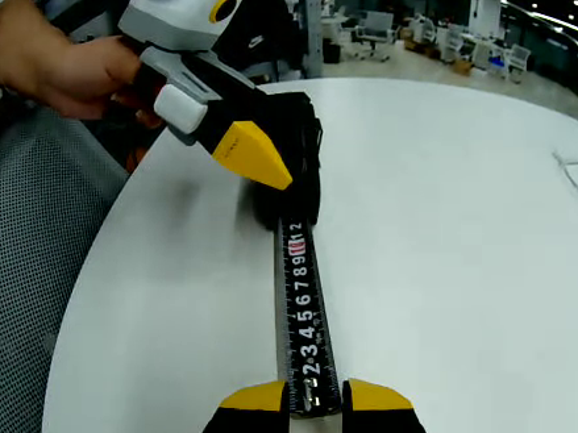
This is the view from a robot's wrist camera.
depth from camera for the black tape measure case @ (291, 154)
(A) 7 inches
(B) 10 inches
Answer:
(A) 7 inches
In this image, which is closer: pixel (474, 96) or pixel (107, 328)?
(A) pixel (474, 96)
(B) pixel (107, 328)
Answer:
(B) pixel (107, 328)
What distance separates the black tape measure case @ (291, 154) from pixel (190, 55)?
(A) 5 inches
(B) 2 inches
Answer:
(A) 5 inches
